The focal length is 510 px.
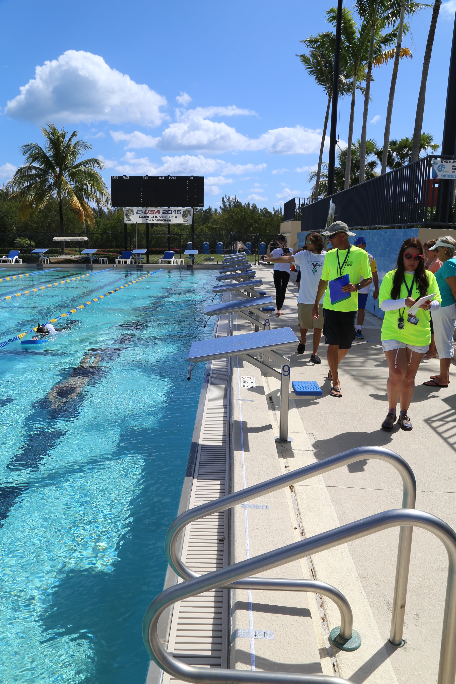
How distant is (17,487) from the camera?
4.43 metres

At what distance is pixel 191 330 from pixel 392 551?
854 centimetres

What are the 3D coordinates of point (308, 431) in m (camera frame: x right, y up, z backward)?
(0.72, -0.80, -4.54)

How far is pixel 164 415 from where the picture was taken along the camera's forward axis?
5.95m

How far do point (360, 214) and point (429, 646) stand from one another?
509 inches

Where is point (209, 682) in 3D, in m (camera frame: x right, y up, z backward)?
(-0.06, -1.09, -1.62)

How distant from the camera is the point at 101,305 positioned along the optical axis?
1550 cm

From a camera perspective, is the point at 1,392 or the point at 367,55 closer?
the point at 1,392

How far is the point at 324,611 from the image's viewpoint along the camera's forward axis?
92.5 inches

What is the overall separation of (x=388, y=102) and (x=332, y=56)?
10.2 metres

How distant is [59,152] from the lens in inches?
1326

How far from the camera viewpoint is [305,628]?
212cm

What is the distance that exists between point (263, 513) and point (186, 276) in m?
22.3

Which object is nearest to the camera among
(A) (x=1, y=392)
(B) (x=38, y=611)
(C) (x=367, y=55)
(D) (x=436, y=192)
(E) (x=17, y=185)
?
(B) (x=38, y=611)

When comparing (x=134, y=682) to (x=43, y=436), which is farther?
(x=43, y=436)

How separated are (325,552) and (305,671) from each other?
95cm

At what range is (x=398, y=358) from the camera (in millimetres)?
4273

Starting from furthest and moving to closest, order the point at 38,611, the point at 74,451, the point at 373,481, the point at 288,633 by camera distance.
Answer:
the point at 74,451 > the point at 373,481 > the point at 38,611 > the point at 288,633

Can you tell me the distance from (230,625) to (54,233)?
115ft

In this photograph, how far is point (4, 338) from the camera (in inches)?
424

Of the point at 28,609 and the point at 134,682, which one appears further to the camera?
the point at 28,609

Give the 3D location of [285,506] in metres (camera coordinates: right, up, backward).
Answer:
(0.35, -1.00, -3.08)

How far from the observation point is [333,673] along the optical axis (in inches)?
76.7
